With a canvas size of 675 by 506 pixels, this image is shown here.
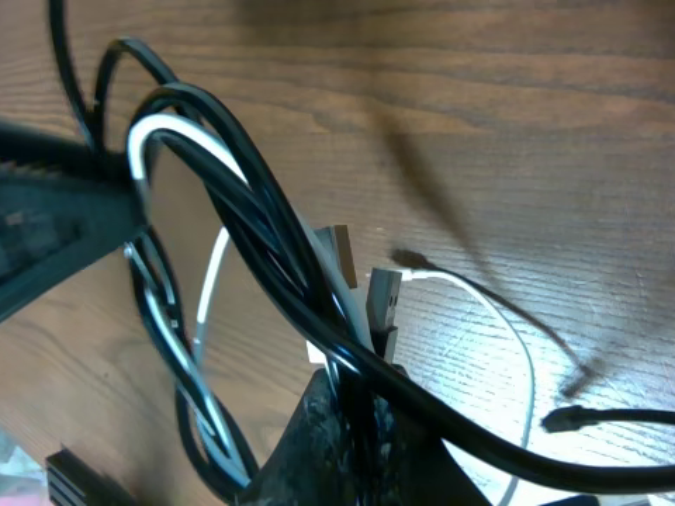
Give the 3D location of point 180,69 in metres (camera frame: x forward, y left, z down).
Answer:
(0.339, 0.116, -0.136)

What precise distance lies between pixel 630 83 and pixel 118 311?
1.455 ft

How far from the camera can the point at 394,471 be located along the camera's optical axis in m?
0.06

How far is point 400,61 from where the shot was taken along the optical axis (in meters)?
0.23

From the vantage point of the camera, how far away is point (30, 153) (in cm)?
15.6

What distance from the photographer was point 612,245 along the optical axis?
0.19m

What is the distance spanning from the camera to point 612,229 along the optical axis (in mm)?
186

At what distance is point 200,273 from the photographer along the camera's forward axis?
1.178 feet

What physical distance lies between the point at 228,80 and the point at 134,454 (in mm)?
387

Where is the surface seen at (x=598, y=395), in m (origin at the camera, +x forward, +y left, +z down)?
(0.198, -0.116, 0.063)

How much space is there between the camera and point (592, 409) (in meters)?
0.20

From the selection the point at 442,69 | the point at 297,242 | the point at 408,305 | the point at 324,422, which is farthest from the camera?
the point at 408,305

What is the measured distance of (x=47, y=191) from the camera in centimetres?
13.2

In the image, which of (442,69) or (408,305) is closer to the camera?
(442,69)

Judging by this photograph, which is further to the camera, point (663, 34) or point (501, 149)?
point (501, 149)

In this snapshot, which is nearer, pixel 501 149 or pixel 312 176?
pixel 501 149

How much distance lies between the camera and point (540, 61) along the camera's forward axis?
0.634 feet

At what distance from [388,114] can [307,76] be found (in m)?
0.06

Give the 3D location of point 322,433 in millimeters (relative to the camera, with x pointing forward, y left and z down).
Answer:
(69, 2, 27)

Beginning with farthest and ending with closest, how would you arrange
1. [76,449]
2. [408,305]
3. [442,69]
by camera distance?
[76,449] > [408,305] > [442,69]

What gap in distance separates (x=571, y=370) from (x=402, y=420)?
16.6 cm

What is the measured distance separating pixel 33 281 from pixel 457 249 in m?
0.18
